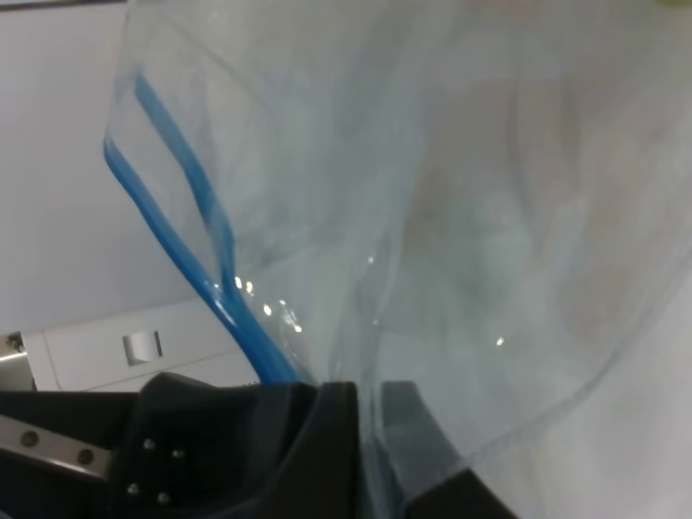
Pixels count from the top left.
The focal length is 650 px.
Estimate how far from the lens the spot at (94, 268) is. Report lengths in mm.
935mm

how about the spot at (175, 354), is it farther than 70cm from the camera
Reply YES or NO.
YES

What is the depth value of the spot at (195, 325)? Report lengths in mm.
1565mm

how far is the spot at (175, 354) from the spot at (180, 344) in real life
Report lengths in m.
0.031m

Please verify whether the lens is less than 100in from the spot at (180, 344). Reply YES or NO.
YES

